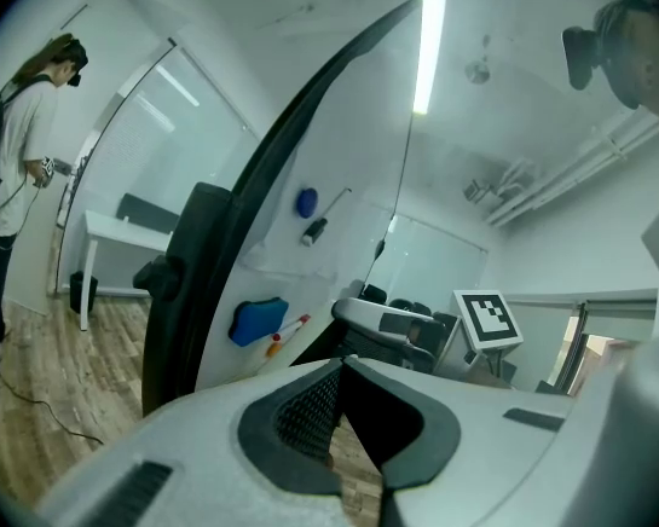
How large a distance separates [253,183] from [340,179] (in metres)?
0.140

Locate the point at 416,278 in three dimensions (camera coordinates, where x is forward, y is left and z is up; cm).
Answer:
(250.3, -127.1, -21.8)

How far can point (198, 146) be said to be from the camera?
157.3cm

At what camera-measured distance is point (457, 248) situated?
240.9cm

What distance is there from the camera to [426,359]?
14.5 cm

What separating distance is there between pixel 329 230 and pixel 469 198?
3.245 meters

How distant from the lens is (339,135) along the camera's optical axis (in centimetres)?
16.8

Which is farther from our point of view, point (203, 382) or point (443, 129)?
point (443, 129)

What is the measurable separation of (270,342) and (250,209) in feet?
0.600

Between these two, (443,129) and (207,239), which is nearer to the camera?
(207,239)

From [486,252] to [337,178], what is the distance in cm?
314.6

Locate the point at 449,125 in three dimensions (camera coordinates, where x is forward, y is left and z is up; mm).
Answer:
(1940, -1667, 1980)

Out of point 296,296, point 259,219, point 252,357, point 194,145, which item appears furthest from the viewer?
point 194,145

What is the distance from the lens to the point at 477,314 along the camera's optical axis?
5.57 inches

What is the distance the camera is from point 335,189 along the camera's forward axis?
22.0 cm

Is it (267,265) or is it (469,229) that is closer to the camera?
(267,265)

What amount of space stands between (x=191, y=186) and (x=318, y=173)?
2.333m

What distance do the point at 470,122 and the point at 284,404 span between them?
316.2 centimetres

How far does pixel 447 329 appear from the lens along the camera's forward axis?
143 millimetres

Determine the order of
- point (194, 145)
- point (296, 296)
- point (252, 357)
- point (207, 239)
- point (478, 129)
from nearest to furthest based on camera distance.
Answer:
point (207, 239), point (252, 357), point (296, 296), point (194, 145), point (478, 129)

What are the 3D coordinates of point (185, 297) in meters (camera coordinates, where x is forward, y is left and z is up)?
(0.084, 0.078, -0.018)

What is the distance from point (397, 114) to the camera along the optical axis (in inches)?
12.88

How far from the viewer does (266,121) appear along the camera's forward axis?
2.114 meters
